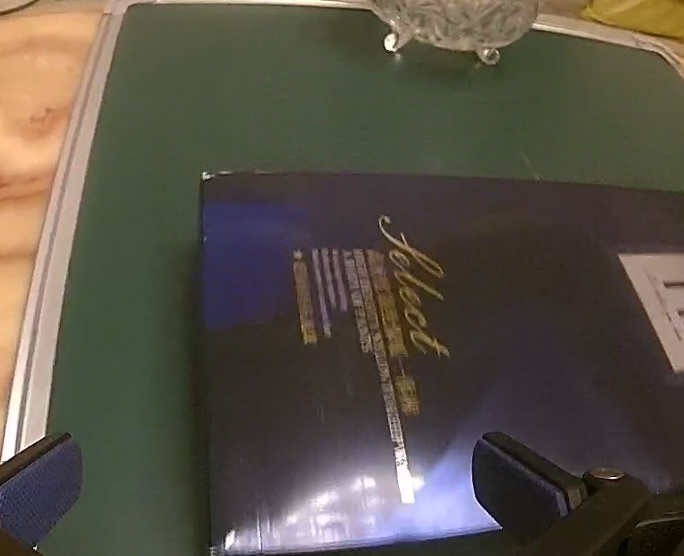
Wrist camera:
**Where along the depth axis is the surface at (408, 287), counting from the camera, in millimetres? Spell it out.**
Two hundred thirty-seven millimetres

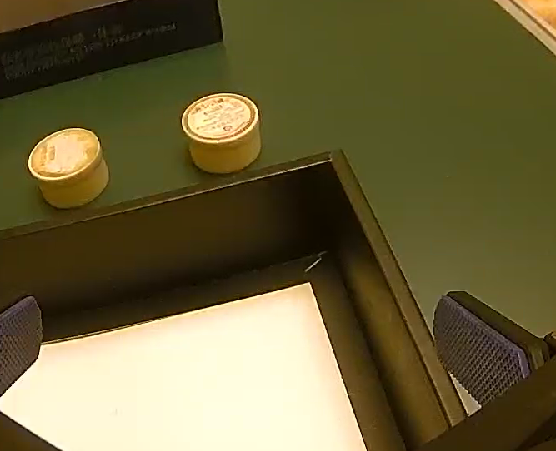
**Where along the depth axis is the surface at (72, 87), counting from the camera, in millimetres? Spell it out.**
Three hundred ninety-six millimetres

